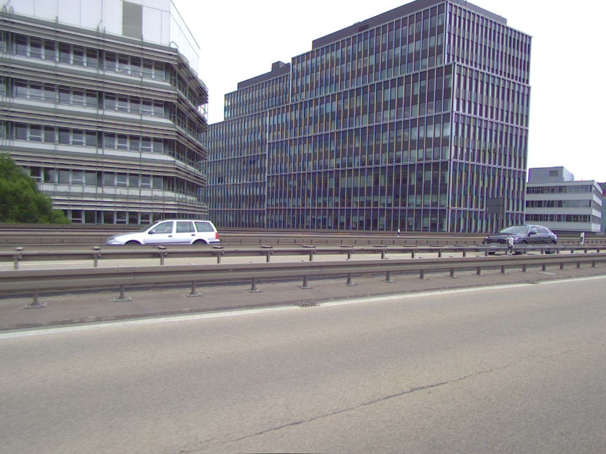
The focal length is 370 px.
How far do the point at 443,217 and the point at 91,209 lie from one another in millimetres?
58194

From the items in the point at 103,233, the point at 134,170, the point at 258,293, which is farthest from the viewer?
the point at 134,170

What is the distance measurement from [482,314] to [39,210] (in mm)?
27978

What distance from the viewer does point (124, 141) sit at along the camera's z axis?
42.4 metres

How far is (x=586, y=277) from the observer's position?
12.7m

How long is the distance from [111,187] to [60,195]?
5.24m

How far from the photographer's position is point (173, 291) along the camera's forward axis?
24.0ft

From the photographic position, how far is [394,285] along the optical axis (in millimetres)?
9285

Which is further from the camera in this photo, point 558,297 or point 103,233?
point 103,233

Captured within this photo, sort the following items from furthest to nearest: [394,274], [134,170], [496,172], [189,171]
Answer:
[496,172]
[189,171]
[134,170]
[394,274]

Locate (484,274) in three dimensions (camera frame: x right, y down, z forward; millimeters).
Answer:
(5633, 1425, 11912)

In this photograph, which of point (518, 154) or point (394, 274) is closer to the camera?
point (394, 274)

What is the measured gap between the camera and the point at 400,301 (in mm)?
7837

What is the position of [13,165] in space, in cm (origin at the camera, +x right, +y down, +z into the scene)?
(-1989, -406, 2462)

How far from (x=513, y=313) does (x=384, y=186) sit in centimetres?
7230

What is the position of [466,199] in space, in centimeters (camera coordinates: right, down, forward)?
(3065, -499, 7217)

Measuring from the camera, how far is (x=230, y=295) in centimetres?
725

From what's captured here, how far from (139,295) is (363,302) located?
14.2 ft

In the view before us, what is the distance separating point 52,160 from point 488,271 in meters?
42.3

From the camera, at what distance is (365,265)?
930cm

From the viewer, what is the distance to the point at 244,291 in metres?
7.70

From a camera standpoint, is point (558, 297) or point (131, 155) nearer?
point (558, 297)

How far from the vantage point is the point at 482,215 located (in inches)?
3002
